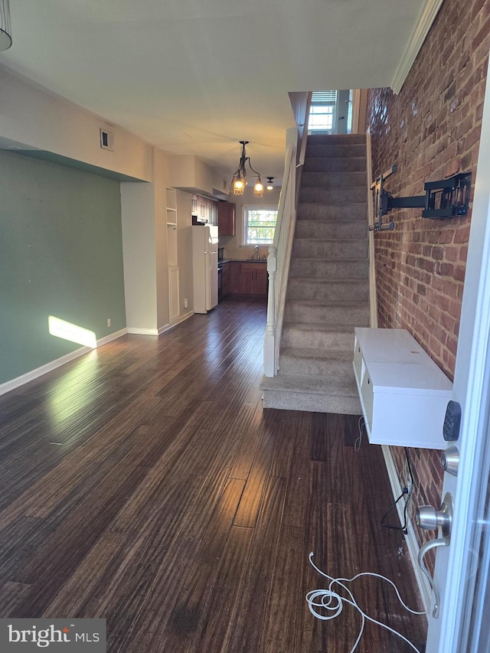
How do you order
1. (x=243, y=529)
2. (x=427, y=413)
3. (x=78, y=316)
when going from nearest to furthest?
(x=427, y=413) < (x=243, y=529) < (x=78, y=316)

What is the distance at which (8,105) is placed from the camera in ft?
10.5

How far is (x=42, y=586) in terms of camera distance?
1.77 metres

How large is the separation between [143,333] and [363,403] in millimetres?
4701

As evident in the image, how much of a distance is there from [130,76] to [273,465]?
2.99 metres

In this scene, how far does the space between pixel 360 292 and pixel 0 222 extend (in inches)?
136

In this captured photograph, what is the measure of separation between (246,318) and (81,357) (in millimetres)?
3125

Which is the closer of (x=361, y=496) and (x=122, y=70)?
(x=361, y=496)

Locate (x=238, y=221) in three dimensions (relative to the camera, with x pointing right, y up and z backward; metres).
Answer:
(-0.16, 2.50, -10.09)

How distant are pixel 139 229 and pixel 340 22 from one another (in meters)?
4.06

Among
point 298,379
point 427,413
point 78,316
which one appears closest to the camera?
point 427,413

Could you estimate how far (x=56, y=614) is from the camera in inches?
65.1

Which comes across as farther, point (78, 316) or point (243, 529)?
point (78, 316)

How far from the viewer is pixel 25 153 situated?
385 centimetres

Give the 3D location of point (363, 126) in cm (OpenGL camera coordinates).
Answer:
(192, 325, -689)

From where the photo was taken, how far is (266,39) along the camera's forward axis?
258 cm

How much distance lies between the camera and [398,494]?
7.81ft

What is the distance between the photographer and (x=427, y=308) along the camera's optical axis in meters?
2.02

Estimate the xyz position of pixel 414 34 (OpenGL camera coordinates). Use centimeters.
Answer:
(100, 172, -250)

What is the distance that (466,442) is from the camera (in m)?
0.76

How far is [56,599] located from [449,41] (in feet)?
9.64

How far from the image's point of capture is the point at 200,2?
2.20 metres

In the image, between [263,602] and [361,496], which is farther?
[361,496]
